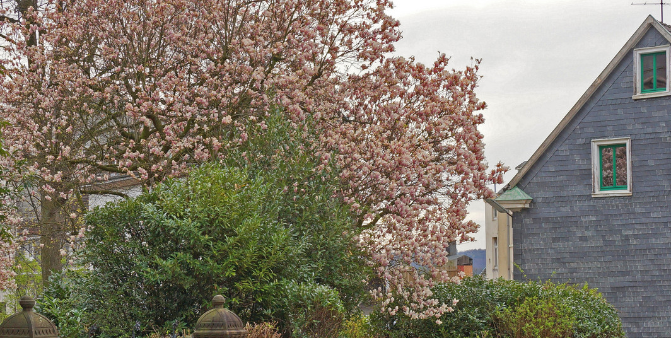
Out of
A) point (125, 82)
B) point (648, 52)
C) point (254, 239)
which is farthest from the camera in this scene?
point (648, 52)

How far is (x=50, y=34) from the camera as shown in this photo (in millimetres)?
24102

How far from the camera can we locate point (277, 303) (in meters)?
18.9

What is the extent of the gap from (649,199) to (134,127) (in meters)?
20.9

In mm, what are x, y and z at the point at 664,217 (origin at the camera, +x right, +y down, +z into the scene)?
(9961, 1482, 39864)

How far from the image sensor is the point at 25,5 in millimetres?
25791

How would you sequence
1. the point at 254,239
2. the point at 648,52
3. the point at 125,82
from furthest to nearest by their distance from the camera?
the point at 648,52, the point at 125,82, the point at 254,239

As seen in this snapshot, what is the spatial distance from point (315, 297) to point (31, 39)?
9.60 metres

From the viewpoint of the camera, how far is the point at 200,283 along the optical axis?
18718 millimetres

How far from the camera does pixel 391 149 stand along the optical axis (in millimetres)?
24165

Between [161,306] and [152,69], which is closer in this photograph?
[161,306]

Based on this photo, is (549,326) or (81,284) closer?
(81,284)

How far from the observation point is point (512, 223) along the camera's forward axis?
42962mm

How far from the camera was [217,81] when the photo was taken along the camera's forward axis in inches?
922

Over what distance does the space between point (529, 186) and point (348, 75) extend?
1816 cm

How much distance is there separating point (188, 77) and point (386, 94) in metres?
4.02

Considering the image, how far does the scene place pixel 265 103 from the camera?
23.6 metres

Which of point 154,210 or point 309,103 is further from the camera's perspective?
point 309,103

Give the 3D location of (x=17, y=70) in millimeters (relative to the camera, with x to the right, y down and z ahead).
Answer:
(-5968, -1843, 24614)

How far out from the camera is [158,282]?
61.0 ft

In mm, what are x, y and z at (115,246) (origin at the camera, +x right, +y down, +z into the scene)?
(-3195, 1120, 18960)

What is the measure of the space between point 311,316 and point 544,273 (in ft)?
77.5

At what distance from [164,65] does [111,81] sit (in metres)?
1.03
